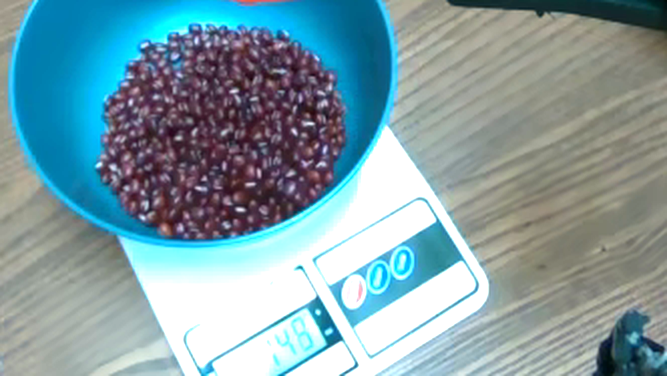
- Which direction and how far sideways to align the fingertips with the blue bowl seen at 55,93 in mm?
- left: 113 millimeters
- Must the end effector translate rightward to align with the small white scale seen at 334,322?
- yep
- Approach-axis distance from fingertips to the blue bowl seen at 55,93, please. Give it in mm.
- 212 millimeters
